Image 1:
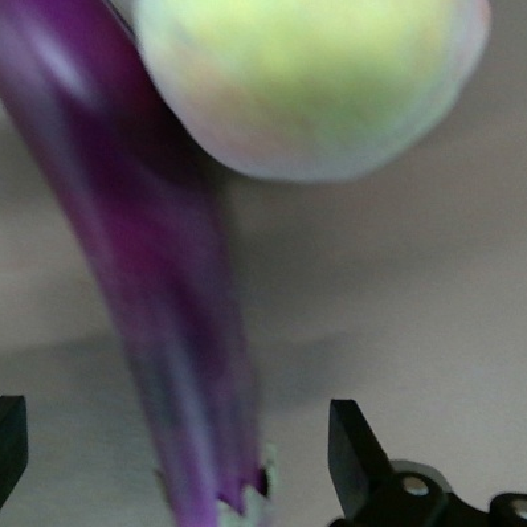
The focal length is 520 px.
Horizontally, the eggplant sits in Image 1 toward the left.
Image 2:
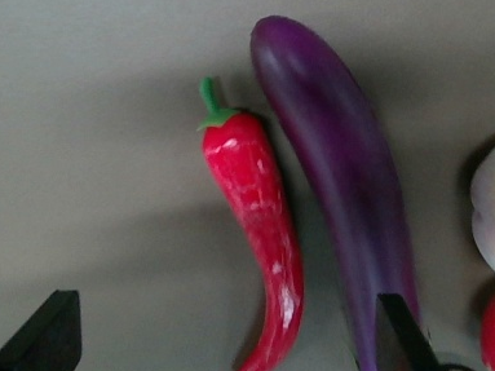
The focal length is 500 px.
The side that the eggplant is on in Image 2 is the right.
